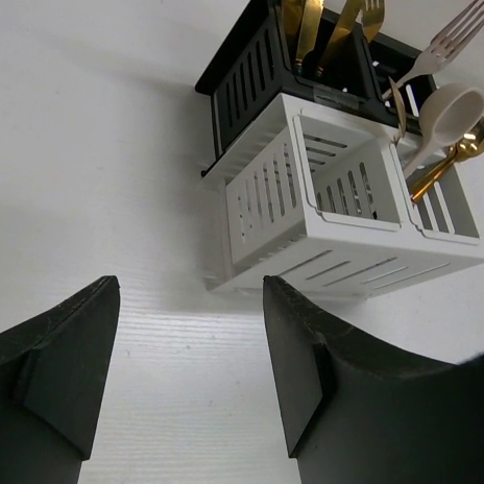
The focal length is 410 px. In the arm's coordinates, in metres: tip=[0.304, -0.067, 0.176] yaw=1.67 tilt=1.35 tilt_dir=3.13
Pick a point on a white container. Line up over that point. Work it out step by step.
White container: at (318, 213)
Going straight down, the gripper lands at: (92, 353)
Gap right in the image ≈ 0.103 m
Gap up in the image ≈ 0.071 m
Image right, in the arm's axes = (cos(yaw), sin(yaw)) = (cos(1.67), sin(1.67)) = (-0.099, 0.995)
Image up, in the arm's axes = (-sin(yaw), cos(yaw)) = (-0.995, -0.099)
Move = gap right × image right + gap up × image up = 0.103 × (-0.099, 0.995) + 0.071 × (-0.995, -0.099) = (-0.081, 0.095) m
New position = tip + move = (0.304, -0.067) + (-0.081, 0.095) = (0.223, 0.028) m
Distance to move = √((-0.081)² + 0.095²) = 0.125 m
Lined up to begin with (within 0.02 m)? 0.125 ≥ 0.02, so no
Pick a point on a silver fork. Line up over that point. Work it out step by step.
Silver fork: at (450, 41)
Going straight down, the gripper lands at: (92, 353)
Gap right in the image ≈ 0.258 m
Gap up in the image ≈ 0.269 m
Image right, in the arm's axes = (cos(yaw), sin(yaw)) = (cos(1.67), sin(1.67)) = (-0.099, 0.995)
Image up, in the arm's axes = (-sin(yaw), cos(yaw)) = (-0.995, -0.099)
Move = gap right × image right + gap up × image up = 0.258 × (-0.099, 0.995) + 0.269 × (-0.995, -0.099) = (-0.293, 0.230) m
New position = tip + move = (0.304, -0.067) + (-0.293, 0.230) = (0.011, 0.163) m
Distance to move = √((-0.293)² + 0.230²) = 0.372 m
Lined up to begin with (within 0.02 m)? 0.372 ≥ 0.02, so no
